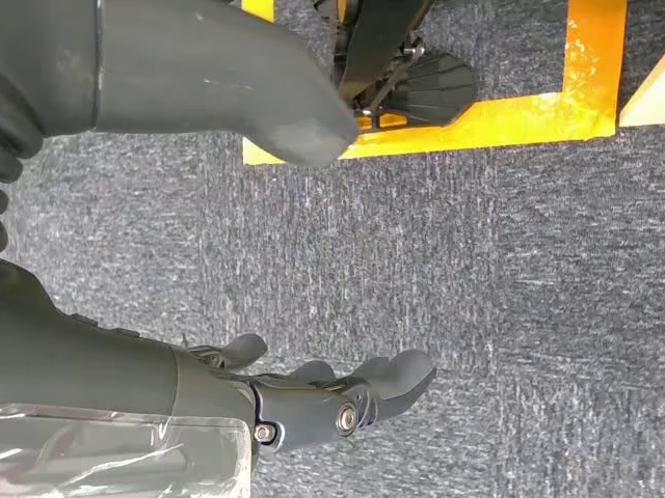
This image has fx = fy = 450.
**Question:** Which is closest to the camera between point (x=374, y=339) and point (x=541, y=23)?
**Answer:** Point (x=541, y=23).

**Question:** Point (x=572, y=40) is how far from the camera? Give it in centimetres.
**Answer:** 69.6 centimeters.

**Question:** Please tell me the depth of point (x=442, y=172) as seen from the camera. Give it in centimetres.
**Answer:** 77.8 centimeters.

**Question:** Estimate depth: point (x=535, y=266). Give it in centimetres.
**Answer:** 72.9 centimeters.

**Question:** Is point (x=60, y=214) less than 200 centimeters away from where the picture was taken? Yes or no?
**Answer:** Yes.

**Question:** Distance of point (x=208, y=251) from the lens? Give it in centimetres.
**Answer:** 98.2 centimeters.

